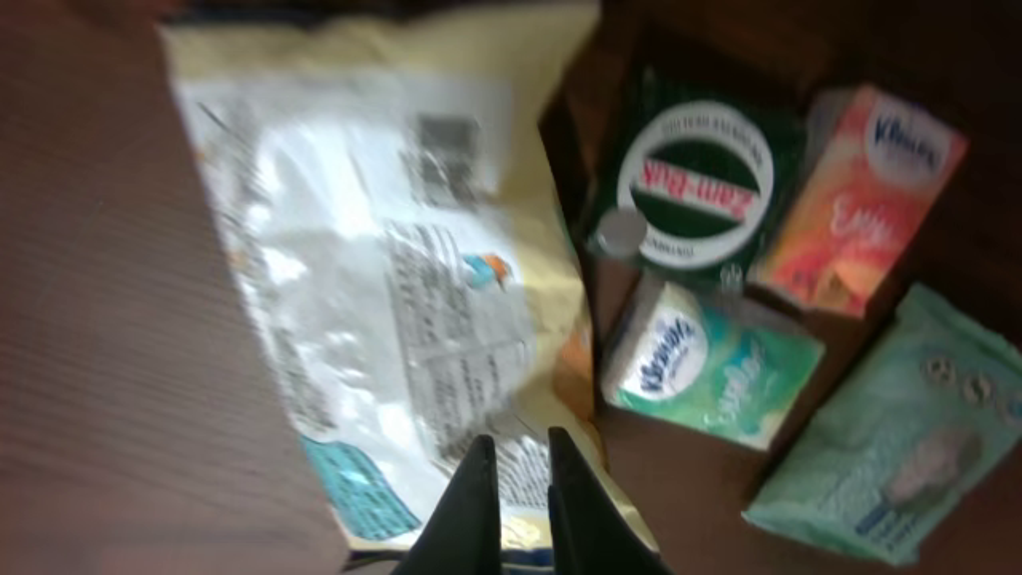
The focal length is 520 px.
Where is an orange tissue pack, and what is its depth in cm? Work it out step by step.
Pixel: (853, 202)
Opposite edges: (787, 298), (904, 103)
Apparent size = √((904 − 787)² + (298 − 103)²) = 227 px
True size ≈ 7.6 cm
Depth = focal length × true size / apparent size = 520 × 7.6 / 227 = 17.4 cm
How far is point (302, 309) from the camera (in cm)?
16.0
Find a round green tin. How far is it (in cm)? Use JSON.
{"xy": [687, 168], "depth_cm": 17.5}
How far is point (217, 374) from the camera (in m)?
0.207
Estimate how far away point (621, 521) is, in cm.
6.2
